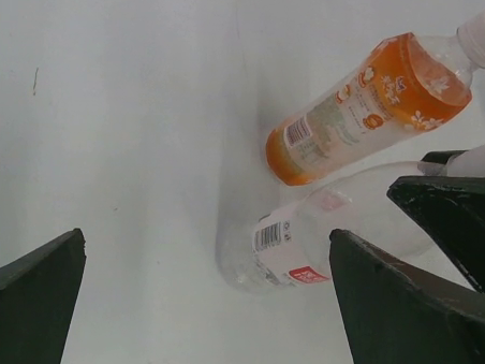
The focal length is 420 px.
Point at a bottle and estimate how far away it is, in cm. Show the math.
Location: (408, 89)
Edge pixels: (371, 51), (408, 138)
Size in pixels = √((408 − 371)² + (138 − 51)²) = 95 px
Actual size ≈ 6.7 cm
Distance = focal length × actual size / size in pixels = 420 × 6.7 / 95 = 29.6 cm
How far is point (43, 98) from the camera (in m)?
0.34
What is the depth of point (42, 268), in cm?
11.2
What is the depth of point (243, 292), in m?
0.37
